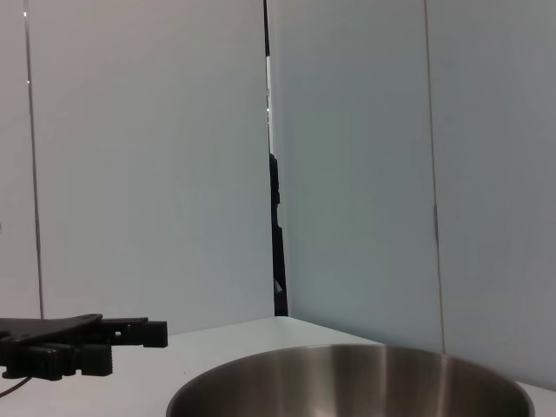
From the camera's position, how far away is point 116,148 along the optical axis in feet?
2.86

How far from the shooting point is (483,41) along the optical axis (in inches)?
24.64

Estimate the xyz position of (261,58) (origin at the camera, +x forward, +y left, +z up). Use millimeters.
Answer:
(1009, 44, 289)

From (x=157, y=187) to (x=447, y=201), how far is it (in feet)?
1.59

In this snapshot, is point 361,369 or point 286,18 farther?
point 286,18

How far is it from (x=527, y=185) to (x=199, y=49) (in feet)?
1.99

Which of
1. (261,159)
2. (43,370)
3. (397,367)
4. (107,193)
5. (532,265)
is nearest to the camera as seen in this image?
(43,370)

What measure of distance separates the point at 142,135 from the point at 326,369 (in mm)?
581

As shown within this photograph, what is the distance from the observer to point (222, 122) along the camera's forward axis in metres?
0.97

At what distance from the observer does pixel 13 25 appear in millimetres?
784

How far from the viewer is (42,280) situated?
81.4 cm

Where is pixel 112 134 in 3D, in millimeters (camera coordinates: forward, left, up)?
(867, 281, 124)

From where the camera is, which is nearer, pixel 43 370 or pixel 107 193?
pixel 43 370

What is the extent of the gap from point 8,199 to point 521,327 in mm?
721

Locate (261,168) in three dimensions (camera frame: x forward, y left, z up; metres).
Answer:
(1.019, 0.044, 0.081)

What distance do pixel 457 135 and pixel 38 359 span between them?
1.753 feet

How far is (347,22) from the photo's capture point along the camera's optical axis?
2.739ft

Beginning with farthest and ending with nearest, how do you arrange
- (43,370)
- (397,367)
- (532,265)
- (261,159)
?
(261,159)
(532,265)
(397,367)
(43,370)

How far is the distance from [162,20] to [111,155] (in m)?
0.25

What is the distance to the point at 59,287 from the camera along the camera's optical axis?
827 mm

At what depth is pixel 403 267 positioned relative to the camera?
771mm

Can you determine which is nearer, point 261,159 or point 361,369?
point 361,369

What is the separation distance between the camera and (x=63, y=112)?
827 millimetres
